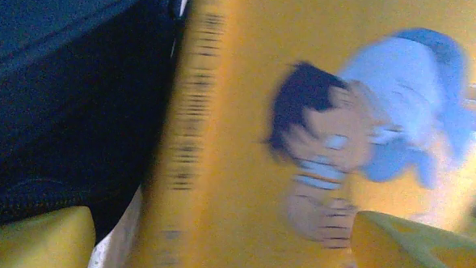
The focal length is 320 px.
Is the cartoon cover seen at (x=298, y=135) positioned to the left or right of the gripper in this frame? right
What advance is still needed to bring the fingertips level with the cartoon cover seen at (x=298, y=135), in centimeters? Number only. 1.9
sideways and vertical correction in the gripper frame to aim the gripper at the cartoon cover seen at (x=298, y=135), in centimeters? 2.4 to the right, 2.0 up
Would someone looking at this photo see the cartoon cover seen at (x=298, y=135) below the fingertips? no
